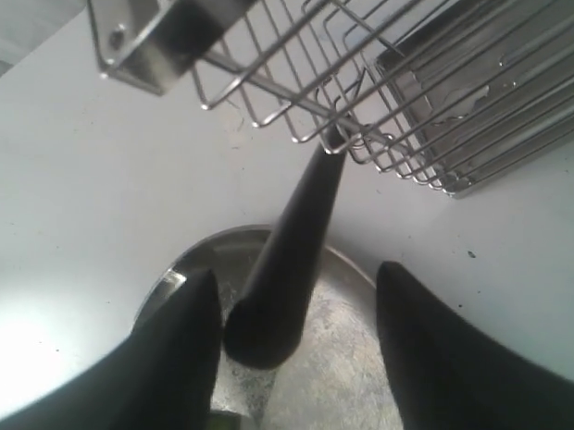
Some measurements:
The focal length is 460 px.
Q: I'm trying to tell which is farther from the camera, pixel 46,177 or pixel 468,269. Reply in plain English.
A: Pixel 46,177 is more distant.
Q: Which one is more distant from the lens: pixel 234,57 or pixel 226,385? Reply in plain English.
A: Pixel 234,57, by depth.
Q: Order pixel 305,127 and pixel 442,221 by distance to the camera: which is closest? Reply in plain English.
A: Pixel 442,221 is nearer the lens.
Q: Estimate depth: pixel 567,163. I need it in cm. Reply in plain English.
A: Somewhere near 23.1 centimetres.
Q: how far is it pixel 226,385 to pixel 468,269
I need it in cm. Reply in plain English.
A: I'd say 18.1 centimetres.
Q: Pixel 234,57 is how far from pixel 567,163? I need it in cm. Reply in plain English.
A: I'd say 26.9 centimetres.
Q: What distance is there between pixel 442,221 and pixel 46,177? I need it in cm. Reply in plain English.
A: roughly 45.3 centimetres
